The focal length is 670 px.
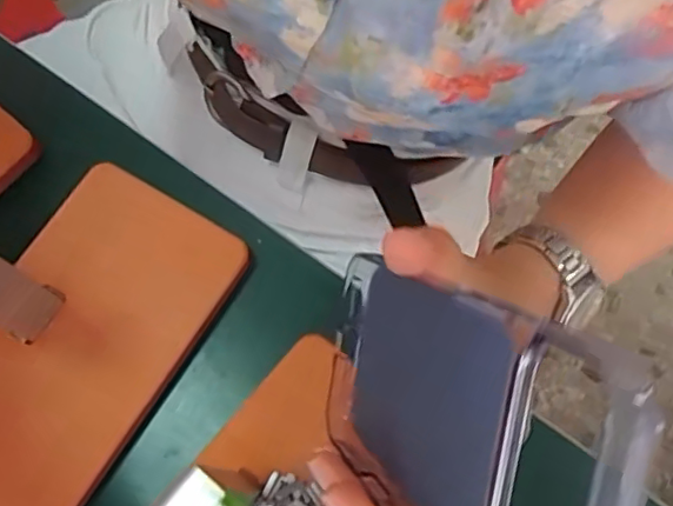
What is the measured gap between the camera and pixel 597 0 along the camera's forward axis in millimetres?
219

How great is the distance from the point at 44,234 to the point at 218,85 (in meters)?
0.153

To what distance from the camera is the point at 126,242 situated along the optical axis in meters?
0.350

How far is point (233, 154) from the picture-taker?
485mm

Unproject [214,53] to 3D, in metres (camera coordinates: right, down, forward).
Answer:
(-0.078, -0.126, 0.436)

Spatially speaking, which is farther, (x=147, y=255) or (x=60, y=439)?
(x=147, y=255)

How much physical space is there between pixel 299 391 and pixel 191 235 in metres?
0.099

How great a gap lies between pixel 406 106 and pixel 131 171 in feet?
0.540

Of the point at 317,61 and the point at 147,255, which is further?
the point at 147,255

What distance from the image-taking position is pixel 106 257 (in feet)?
1.142

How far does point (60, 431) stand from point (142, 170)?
5.56 inches

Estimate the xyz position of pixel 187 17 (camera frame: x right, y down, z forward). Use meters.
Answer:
(-0.095, -0.148, 0.435)

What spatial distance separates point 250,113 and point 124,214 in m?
0.118

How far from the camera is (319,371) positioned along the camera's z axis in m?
0.325

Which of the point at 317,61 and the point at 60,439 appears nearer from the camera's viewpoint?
the point at 317,61

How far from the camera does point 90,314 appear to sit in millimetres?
337

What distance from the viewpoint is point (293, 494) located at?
0.304m

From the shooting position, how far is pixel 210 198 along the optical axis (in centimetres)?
36.2

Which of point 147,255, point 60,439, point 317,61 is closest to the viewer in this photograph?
point 317,61

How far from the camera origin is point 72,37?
0.602 m

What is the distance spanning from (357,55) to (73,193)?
0.591 feet

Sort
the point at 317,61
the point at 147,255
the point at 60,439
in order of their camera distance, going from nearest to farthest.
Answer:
the point at 317,61 < the point at 60,439 < the point at 147,255

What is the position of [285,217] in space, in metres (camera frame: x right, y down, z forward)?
(-0.038, -0.025, 0.494)
